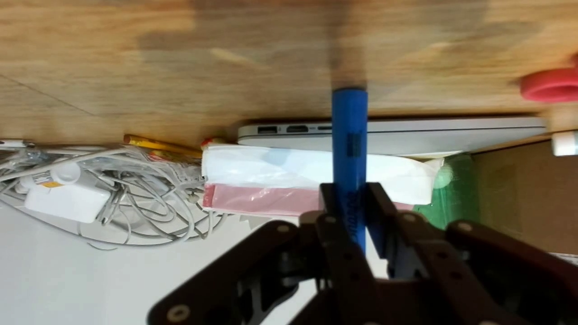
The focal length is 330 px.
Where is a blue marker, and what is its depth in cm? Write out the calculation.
Position in the image: (348, 98)
Opposite edges: (333, 170), (365, 170)
Apparent size = 365 − 333 = 32 px
Physical size ≈ 1.6 cm
Distance = focal length × physical size / apparent size = 330 × 1.6 / 32 = 16.5 cm
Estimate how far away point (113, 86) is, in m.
0.150
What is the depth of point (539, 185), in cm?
37.7
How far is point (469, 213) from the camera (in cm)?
46.5
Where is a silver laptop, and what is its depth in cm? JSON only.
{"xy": [418, 136], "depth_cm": 23.7}
